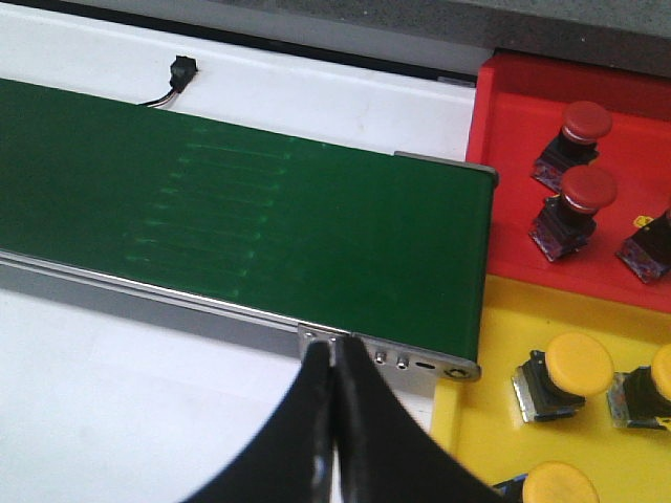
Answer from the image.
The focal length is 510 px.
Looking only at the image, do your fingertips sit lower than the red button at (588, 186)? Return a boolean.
True.
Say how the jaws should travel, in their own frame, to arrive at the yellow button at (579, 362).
Shift 13.6 centimetres right, 9.8 centimetres down and 15.6 centimetres forward.
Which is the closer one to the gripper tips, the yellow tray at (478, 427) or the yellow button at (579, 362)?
The yellow button is the closer one.
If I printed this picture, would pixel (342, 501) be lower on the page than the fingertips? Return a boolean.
True.
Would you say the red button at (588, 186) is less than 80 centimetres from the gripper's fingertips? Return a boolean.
True
